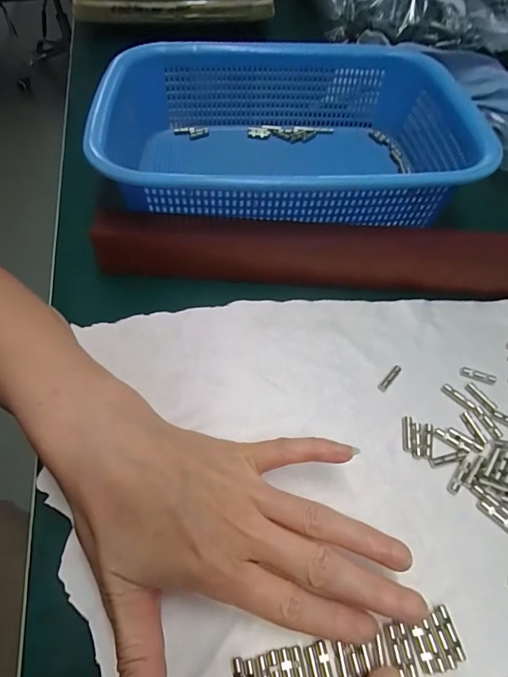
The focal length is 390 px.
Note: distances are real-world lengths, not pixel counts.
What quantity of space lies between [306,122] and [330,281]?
21.2 centimetres

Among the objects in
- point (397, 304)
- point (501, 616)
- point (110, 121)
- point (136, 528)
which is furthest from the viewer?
point (110, 121)

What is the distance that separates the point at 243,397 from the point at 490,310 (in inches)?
7.50

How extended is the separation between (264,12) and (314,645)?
66.1cm

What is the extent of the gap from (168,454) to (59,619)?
89 mm

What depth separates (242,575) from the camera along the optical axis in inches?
6.37

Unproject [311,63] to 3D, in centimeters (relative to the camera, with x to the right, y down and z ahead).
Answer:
(5.3, -25.2, 35.8)

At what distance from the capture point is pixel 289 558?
167mm

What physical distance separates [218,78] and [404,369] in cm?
31.3

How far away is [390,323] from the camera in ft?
0.893

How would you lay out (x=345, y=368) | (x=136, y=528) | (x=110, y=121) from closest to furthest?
(x=136, y=528) < (x=345, y=368) < (x=110, y=121)

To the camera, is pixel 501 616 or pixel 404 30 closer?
pixel 501 616

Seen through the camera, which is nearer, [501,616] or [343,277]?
[501,616]

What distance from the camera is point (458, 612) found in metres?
0.181

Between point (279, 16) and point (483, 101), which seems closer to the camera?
point (483, 101)

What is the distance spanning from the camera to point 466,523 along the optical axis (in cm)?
20.2

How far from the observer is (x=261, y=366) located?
249 millimetres

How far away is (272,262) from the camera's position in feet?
0.928

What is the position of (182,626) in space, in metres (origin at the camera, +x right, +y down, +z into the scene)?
(-0.031, 0.127, 0.171)

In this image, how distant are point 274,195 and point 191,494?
0.191m

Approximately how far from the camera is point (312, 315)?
0.274 meters

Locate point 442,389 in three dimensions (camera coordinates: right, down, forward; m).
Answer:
(0.117, 0.032, 0.244)

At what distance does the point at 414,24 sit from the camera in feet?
1.347
